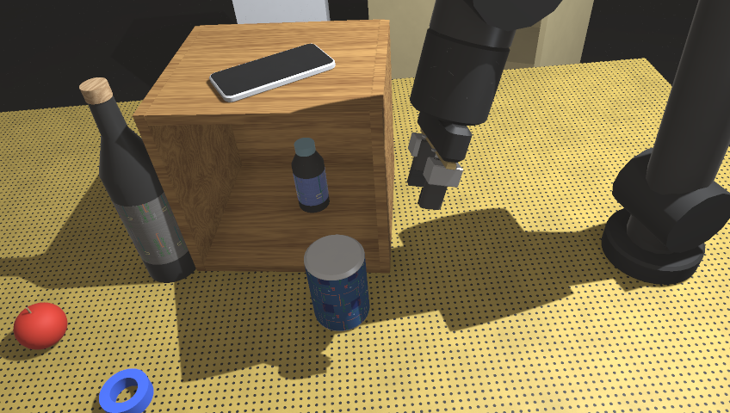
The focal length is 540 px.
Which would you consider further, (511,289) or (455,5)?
(511,289)

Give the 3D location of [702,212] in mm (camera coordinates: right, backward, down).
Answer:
(402, -637, 7)

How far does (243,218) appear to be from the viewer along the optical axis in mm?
845

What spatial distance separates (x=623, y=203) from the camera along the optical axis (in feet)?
2.340

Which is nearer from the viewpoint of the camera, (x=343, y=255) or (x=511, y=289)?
(x=343, y=255)

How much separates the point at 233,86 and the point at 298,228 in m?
0.266

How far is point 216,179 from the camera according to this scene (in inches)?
32.53

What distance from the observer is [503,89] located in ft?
3.631

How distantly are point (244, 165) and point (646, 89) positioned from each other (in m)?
0.804

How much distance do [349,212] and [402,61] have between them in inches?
41.48

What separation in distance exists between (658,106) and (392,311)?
2.286 feet

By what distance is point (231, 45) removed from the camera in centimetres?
72.6

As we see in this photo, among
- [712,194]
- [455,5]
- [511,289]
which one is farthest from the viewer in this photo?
[511,289]

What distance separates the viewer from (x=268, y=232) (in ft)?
2.681

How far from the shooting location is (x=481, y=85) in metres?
0.455

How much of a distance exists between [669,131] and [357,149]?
0.469 metres

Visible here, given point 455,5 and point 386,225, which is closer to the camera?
point 455,5

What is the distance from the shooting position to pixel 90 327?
0.723 meters

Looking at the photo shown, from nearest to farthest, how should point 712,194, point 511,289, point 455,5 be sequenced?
point 455,5, point 712,194, point 511,289

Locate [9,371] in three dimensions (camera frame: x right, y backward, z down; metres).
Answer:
(-0.452, -0.680, 0.210)

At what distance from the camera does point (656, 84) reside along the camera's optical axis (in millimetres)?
1082

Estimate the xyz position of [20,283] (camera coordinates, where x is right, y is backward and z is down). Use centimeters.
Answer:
(-50.9, -79.0, 11.4)

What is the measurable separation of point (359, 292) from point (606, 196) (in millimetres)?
452
